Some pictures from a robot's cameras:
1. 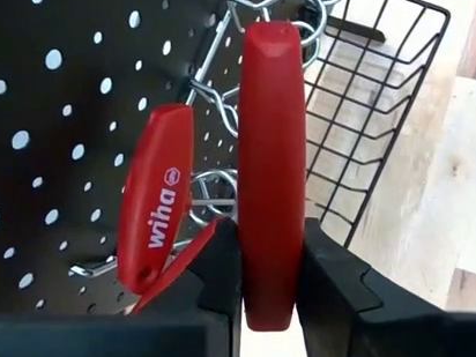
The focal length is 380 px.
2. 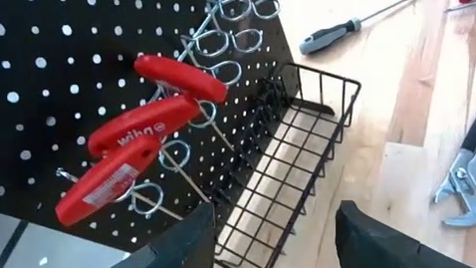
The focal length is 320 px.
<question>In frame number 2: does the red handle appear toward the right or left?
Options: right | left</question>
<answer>left</answer>
